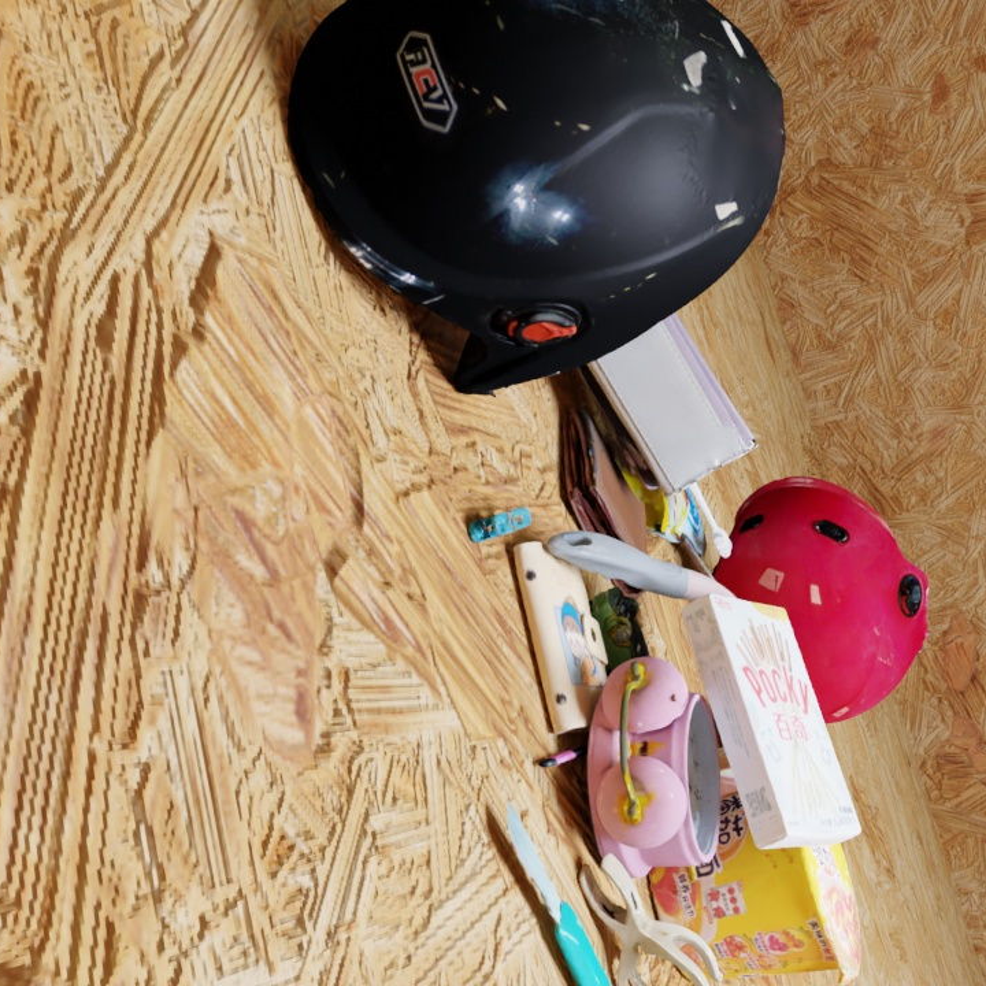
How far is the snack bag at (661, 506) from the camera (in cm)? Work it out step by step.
Endpoints: (618, 460), (701, 556)
Actual size ≈ 11.4 cm
Size in the image = √((701 − 618)² + (556 − 460)²) = 127 px
Focal length ≈ 1260 px
Distance = focal length × actual size ÷ size in the image = 1260 × 11.4 ÷ 127 = 113.1 cm
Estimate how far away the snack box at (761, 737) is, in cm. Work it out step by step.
Endpoints: (727, 595), (810, 847)
Actual size ≈ 16.5 cm
Size in the image = √((810 − 727)² + (847 − 595)²) = 265 px
Distance = focal length × actual size ÷ size in the image = 1260 × 16.5 ÷ 265 = 78.5 cm
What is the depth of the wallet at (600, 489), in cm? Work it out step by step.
Endpoints: (565, 416), (647, 553)
Actual size ≈ 12.2 cm
Size in the image = √((647 − 565)² + (553 − 416)²) = 160 px
Distance = focal length × actual size ÷ size in the image = 1260 × 12.2 ÷ 160 = 96.1 cm
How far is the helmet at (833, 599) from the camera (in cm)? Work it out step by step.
Endpoints: (755, 490), (902, 680)
Actual size ≈ 22.3 cm
Size in the image = √((902 − 755)² + (680 − 490)²) = 240 px
Distance = focal length × actual size ÷ size in the image = 1260 × 22.3 ÷ 240 = 117.1 cm
